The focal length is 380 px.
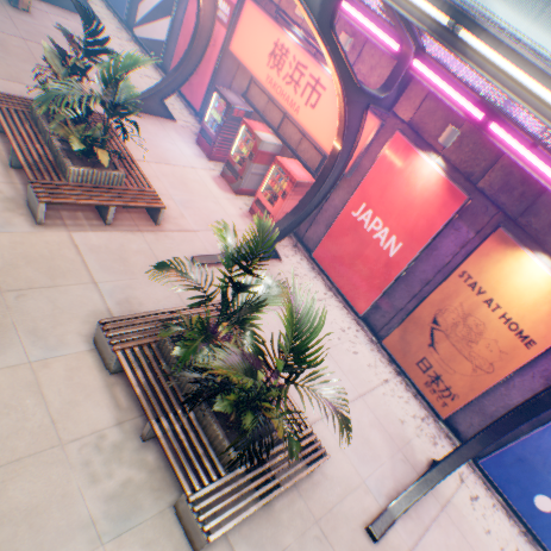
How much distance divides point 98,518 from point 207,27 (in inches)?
543

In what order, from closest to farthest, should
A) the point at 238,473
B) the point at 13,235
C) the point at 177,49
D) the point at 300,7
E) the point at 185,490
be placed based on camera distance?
the point at 185,490, the point at 238,473, the point at 300,7, the point at 13,235, the point at 177,49

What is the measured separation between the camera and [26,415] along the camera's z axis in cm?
571

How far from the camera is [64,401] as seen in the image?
6074 millimetres

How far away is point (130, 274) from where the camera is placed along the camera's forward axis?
28.2 feet

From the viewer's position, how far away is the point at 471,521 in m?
7.65

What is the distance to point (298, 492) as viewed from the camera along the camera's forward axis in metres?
6.51

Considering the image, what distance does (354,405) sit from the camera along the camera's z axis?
8.67 metres

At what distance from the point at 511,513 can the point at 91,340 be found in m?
10.2

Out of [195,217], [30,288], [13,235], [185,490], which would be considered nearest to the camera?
[185,490]

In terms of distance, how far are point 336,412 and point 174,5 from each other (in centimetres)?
1721

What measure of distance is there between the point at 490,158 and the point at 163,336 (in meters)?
7.73

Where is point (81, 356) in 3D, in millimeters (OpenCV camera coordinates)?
(-3259, 1419, 6741)

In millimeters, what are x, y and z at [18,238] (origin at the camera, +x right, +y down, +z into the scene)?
(-4893, -646, 8013)

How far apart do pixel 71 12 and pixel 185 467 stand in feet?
63.2

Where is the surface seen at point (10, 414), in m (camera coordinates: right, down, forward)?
(-3.73, 2.01, 5.64)

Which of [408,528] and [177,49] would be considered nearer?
[408,528]

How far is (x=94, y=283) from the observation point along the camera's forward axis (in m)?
8.00

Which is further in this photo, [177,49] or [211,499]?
[177,49]

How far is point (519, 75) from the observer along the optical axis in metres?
4.44

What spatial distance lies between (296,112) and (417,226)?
5.25 m

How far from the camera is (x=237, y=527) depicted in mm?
5682

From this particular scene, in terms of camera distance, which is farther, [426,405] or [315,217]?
[315,217]
